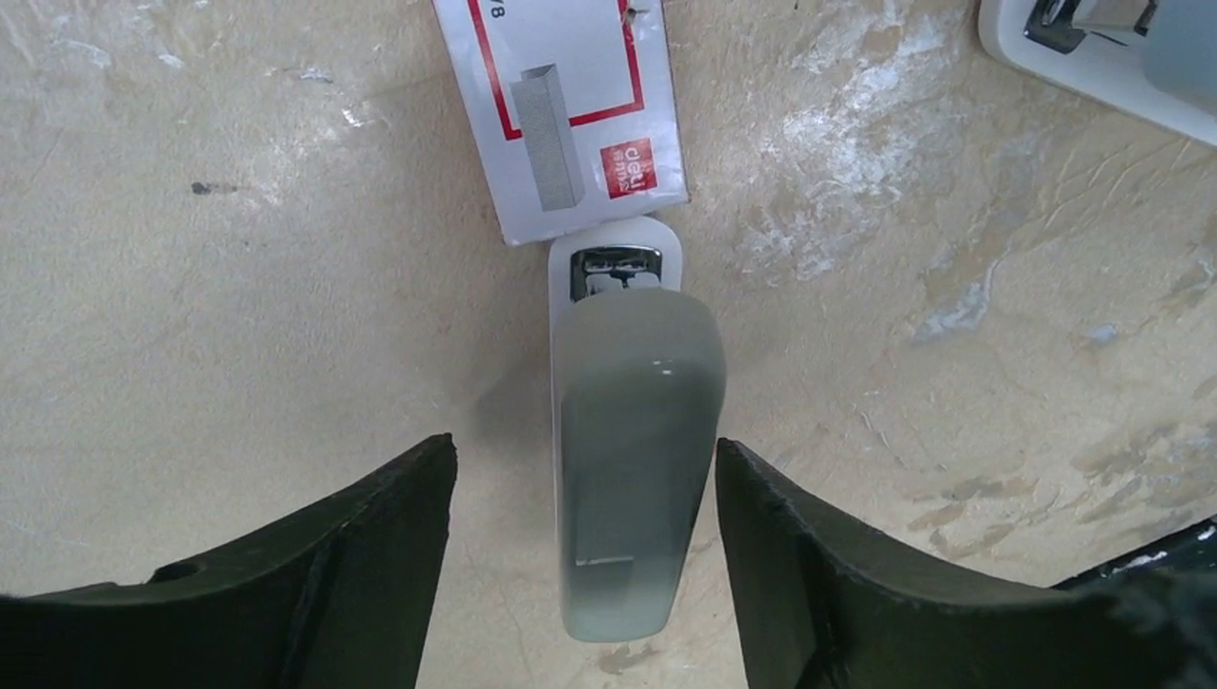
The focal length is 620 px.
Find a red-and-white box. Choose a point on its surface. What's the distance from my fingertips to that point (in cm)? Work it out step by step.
Where the fingertips would meet: pixel (584, 451), depth ~ 14.8 cm
Red-and-white box: pixel (560, 61), depth ~ 10.9 cm
Ahead = object depth - fingertip depth = 10.9 - 14.8 = -3.9 cm
Right of the fingertips ~ -0.2 cm
Down from the fingertips ~ -7.5 cm
Distance = sqrt(ahead**2 + right**2 + down**2) = sqrt((-3.9)**2 + (-0.2)**2 + (-7.5)**2) = 8.5 cm
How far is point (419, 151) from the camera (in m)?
0.126
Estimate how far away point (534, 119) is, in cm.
11.3
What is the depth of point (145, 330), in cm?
13.9
